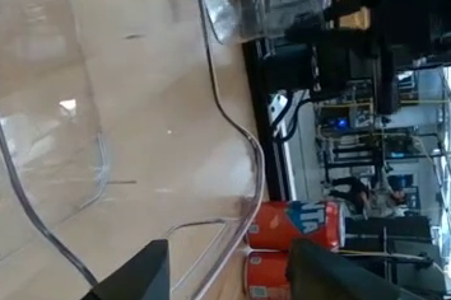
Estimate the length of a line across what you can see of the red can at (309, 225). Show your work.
Actual size ≈ 11.1 cm
Opposite edges: (251, 225), (343, 225)
Size in pixels = 343 − 251 = 92 px
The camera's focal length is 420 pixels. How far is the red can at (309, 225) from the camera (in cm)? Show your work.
Depth = focal length × actual size / size in pixels = 420 × 11.1 / 92 = 50.7 cm
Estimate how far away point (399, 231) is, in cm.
388.0
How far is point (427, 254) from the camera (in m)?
3.794
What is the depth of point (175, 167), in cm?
38.7
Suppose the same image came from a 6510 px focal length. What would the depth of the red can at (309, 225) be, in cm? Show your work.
Depth = focal length × actual size / size in pixels = 6510 × 11.1 / 92 = 785.4 cm
